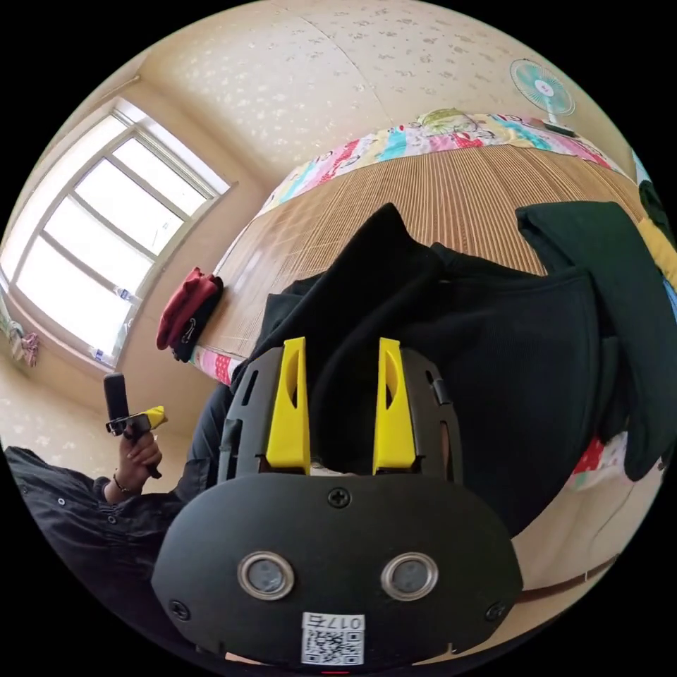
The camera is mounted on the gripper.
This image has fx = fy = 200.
Distance of the surface at [446, 239] from the lens? Give it in centimetres.
Answer:
29.6
Determine whether the surface at [183, 274] is located at a distance greater than 300 centimeters from the camera.
Answer:
Nope
Looking at this photo, is the surface at [230, 194] or the surface at [266, 215] farther from where the picture was taken?
Answer:
surface at [230, 194]
How much is the distance from the surface at [230, 194] to the surface at [446, 239]? Give it in centimetres.
Answer:
194.2
In terms of distance from the camera, does the surface at [324, 255] exceed the surface at [311, 225]?
Answer:
Nope
